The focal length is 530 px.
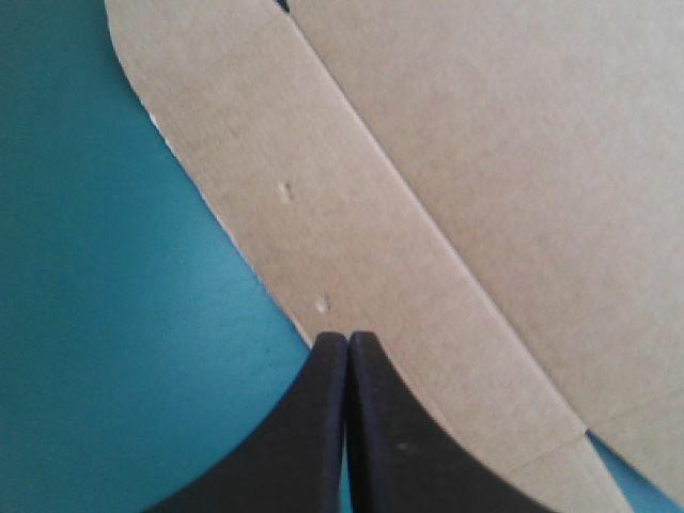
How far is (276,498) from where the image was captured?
0.061 metres

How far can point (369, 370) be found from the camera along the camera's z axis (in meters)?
0.098

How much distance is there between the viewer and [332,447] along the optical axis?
7.6 centimetres

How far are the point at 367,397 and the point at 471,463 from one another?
0.073 feet

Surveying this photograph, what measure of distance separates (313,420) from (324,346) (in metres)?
0.027

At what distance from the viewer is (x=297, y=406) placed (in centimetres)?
8.6

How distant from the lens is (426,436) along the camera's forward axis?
0.257ft

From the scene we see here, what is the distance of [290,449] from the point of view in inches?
2.90

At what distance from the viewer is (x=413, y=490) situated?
64 millimetres

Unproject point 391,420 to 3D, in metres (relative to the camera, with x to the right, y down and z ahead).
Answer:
(0.008, 0.029, 0.082)

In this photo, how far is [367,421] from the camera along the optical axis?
0.272ft

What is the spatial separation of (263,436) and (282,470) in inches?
0.41

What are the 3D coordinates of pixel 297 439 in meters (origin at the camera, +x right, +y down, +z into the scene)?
(-0.006, 0.030, 0.076)

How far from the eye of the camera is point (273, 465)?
0.069 m

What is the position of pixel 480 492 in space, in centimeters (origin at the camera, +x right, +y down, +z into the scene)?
(1.7, 3.1, 6.3)
